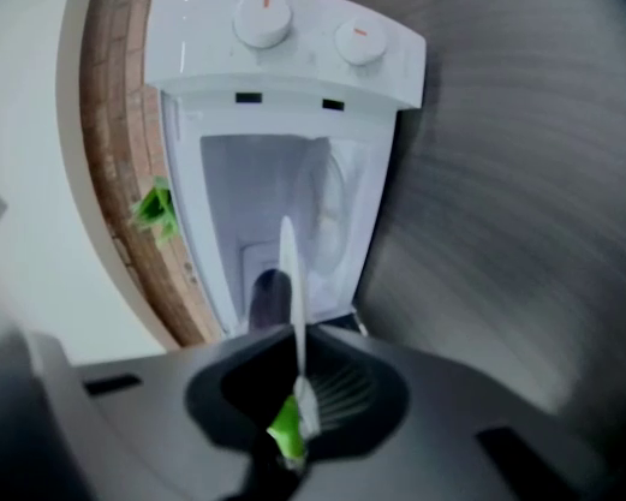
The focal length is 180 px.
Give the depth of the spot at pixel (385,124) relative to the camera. About 0.167m from the camera.
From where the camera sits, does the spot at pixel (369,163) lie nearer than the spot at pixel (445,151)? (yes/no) No.
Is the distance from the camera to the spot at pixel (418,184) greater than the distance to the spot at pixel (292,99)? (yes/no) Yes.
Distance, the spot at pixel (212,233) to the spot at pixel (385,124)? My estimate is 0.222m.
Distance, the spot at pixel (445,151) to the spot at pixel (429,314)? They're about 0.175m apart.
